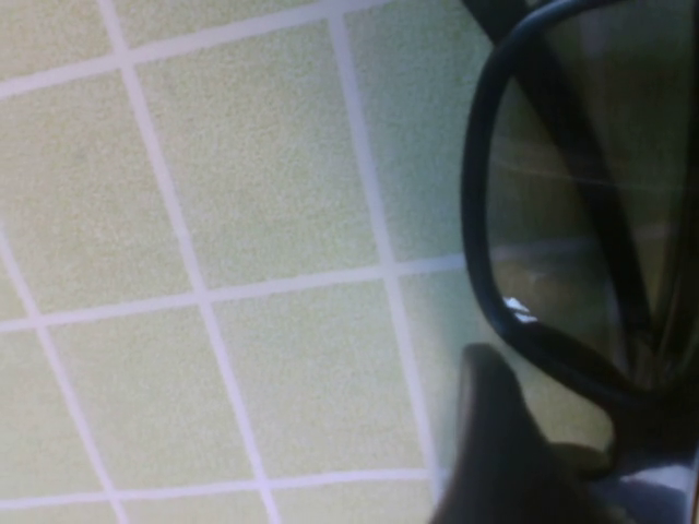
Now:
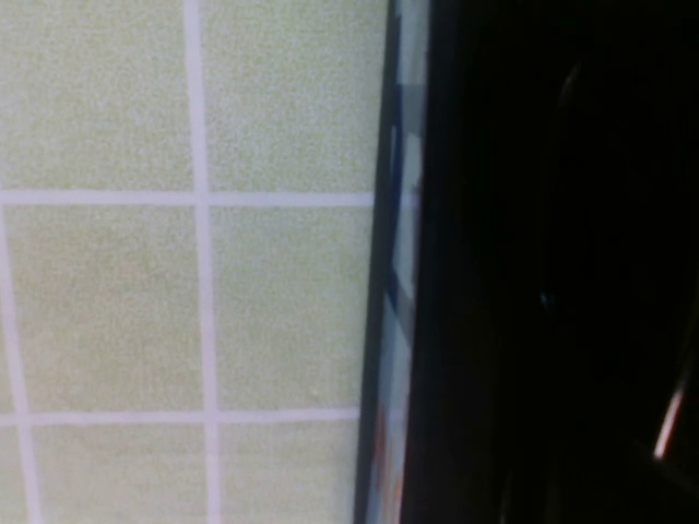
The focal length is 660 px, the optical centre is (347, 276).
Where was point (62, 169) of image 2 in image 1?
out of view
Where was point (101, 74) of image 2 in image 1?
out of view
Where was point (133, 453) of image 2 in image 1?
out of view
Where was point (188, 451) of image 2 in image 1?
out of view
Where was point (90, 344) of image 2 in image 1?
out of view
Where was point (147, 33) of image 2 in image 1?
out of view
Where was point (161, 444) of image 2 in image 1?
out of view
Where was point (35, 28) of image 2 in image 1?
out of view
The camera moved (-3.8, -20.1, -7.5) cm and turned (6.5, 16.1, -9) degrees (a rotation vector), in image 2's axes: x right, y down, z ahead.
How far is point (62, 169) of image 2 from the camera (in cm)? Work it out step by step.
In image 1: out of view, so can't triangulate
Depth ≈ 12.7 cm
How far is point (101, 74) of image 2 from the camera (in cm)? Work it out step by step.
In image 1: out of view, so can't triangulate
Depth ≈ 12.3 cm
